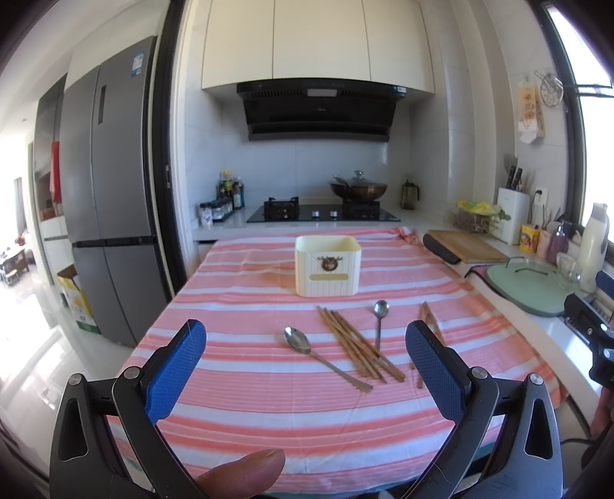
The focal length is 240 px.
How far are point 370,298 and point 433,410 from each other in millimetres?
344

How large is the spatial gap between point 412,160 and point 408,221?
1.849ft

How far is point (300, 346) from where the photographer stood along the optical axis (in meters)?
0.410

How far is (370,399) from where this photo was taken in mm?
300

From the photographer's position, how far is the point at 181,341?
86 millimetres

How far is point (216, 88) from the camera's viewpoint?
95.4cm

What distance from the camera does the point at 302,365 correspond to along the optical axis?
14.94 inches

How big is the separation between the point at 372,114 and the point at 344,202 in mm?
567

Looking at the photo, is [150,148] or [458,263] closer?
[458,263]

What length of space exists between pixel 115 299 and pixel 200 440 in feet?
4.315

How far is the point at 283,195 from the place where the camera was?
1.510 metres

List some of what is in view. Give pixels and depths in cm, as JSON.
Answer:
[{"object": "cream utensil holder", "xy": [327, 266], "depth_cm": 55.6}, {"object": "small spoon", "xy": [380, 323], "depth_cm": 48.1}, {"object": "large spoon", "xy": [298, 341], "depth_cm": 41.9}, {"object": "striped tablecloth", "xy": [269, 403], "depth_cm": 30.1}, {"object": "fridge", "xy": [108, 230], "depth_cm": 92.6}]

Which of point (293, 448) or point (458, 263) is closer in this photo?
point (293, 448)

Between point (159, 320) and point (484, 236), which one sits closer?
point (159, 320)

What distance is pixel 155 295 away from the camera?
1048 mm

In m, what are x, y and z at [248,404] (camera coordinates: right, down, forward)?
(-0.084, 0.225, 0.295)

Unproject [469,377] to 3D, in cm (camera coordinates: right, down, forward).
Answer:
(5.9, 4.4, 6.1)

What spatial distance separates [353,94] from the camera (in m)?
1.048
